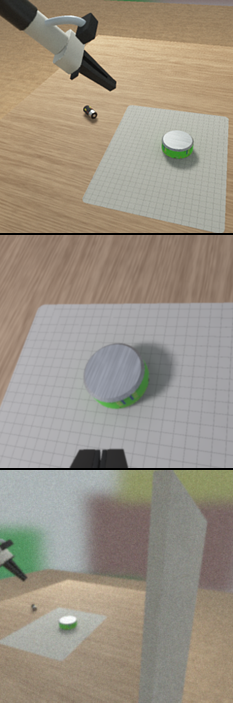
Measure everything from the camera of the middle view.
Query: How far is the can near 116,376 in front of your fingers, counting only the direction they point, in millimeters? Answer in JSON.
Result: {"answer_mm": 257}
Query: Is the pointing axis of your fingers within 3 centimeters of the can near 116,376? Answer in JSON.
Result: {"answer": true}
